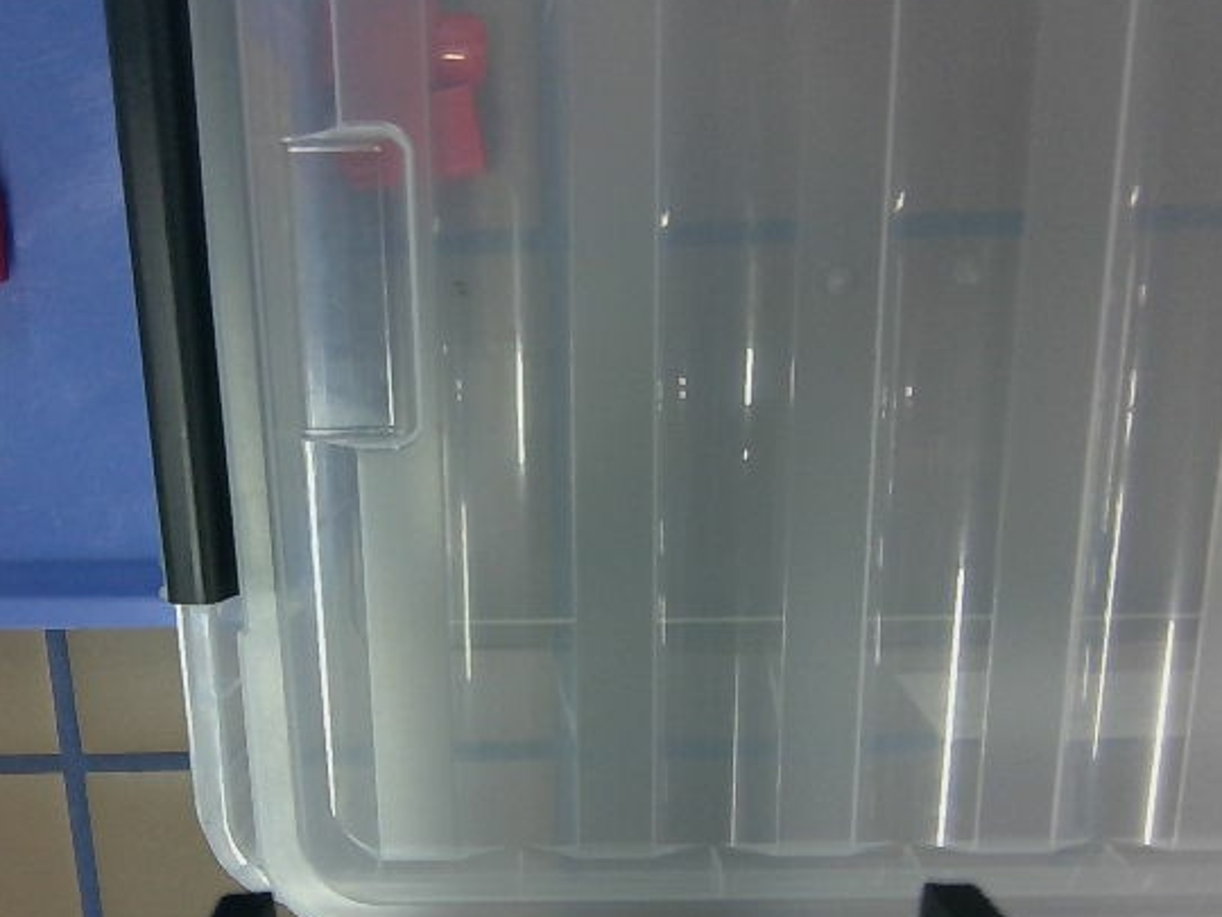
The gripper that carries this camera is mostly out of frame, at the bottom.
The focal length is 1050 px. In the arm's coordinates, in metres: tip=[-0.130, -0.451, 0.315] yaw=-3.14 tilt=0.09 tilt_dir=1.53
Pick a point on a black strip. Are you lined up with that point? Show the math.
Black strip: pixel (170, 327)
Where the gripper would land: (545, 525)
Gap right in the image ≈ -0.101 m
Gap up in the image ≈ 0.089 m
Image right, in the arm's axes = (cos(yaw), sin(yaw)) = (cos(-3.14), sin(-3.14)) = (-1.000, -0.002)
Image up, in the arm's axes = (-sin(yaw), cos(yaw)) = (0.002, -1.000)
Move = gap right × image right + gap up × image up = -0.101 × (-1.000, -0.002) + 0.089 × (0.002, -1.000) = (0.101, -0.089) m
New position = tip + move = (-0.130, -0.451) + (0.101, -0.089) = (-0.029, -0.540) m
Distance to move = √(0.101² + (-0.089)²) = 0.135 m
Lined up (within 0.02 m)? 0.135 ≥ 0.02, so no
